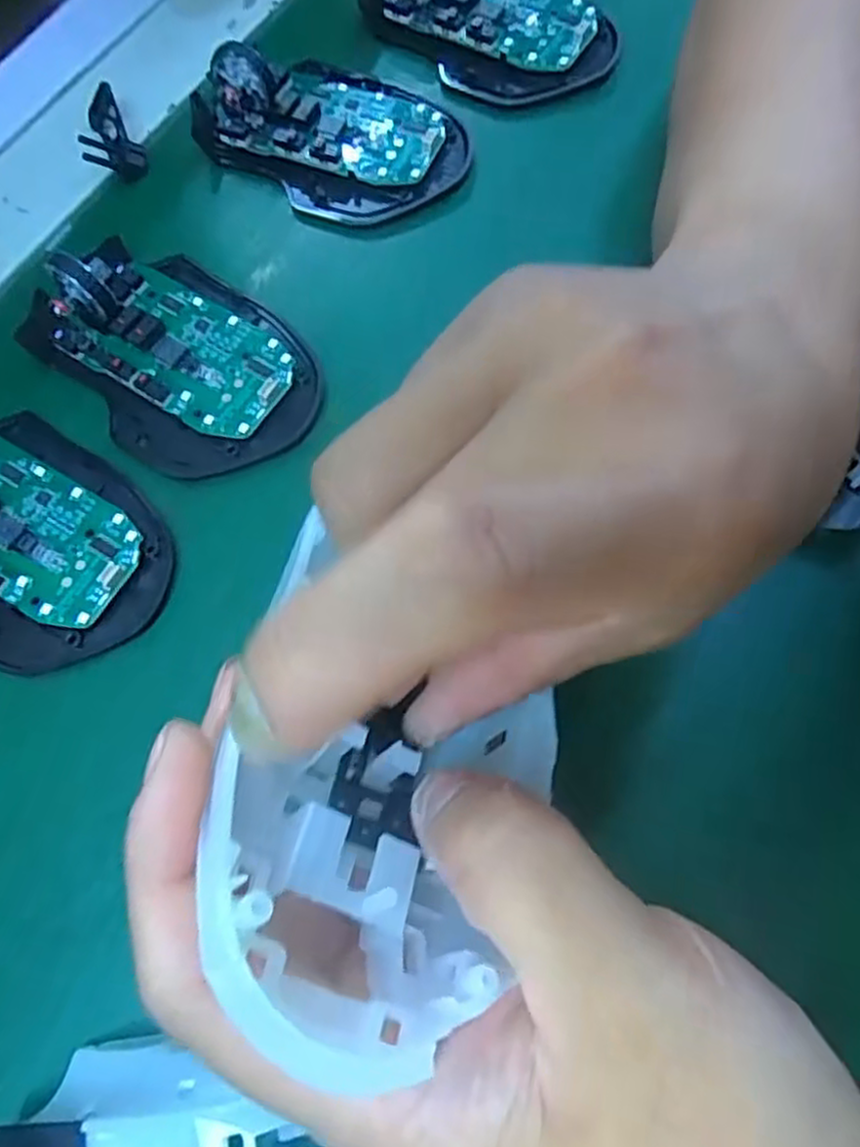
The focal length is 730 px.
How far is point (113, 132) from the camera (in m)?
0.30
